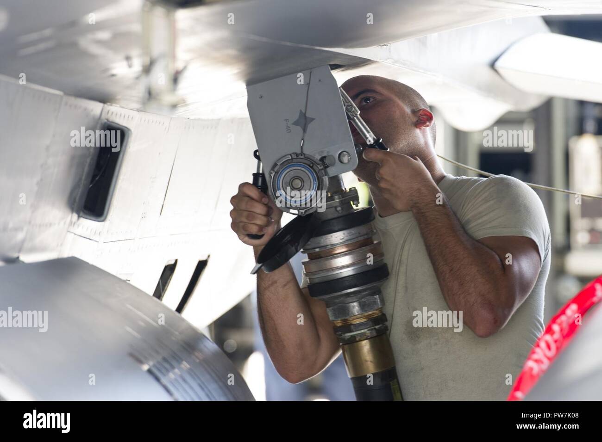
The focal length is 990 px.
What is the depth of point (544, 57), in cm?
218.6
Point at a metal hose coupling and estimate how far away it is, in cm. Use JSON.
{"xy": [353, 291], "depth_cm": 170.4}
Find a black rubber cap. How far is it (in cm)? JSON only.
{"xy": [286, 243], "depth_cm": 168.6}
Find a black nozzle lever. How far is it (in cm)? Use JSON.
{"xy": [259, 185], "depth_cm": 176.1}
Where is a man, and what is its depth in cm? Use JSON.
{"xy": [423, 263], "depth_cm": 182.9}
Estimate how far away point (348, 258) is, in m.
1.695
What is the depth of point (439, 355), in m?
1.779
